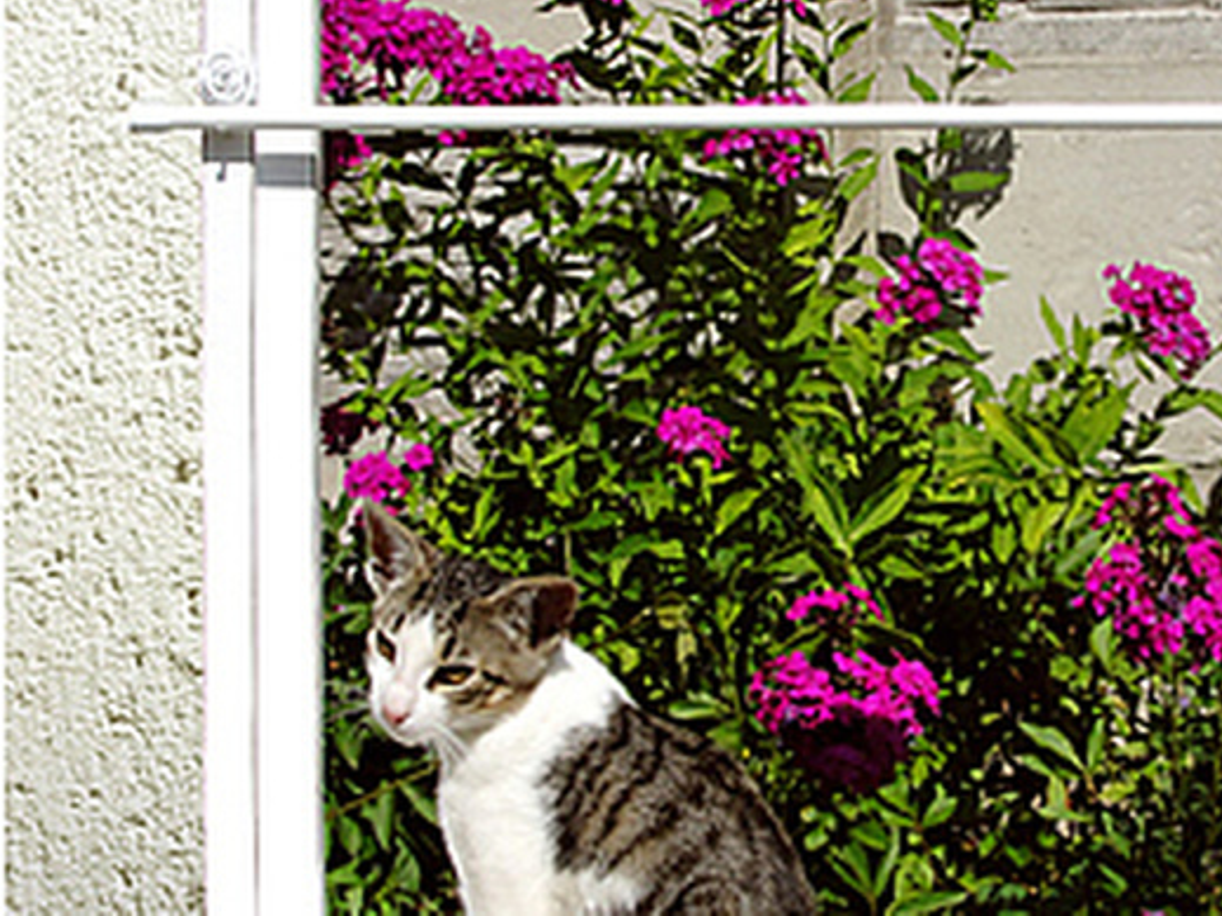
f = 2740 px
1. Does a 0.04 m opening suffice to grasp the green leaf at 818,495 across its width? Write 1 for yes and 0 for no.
1
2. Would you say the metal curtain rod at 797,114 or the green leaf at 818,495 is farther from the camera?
It would be the green leaf.
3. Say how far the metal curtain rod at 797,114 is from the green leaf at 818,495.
approx 0.48 m
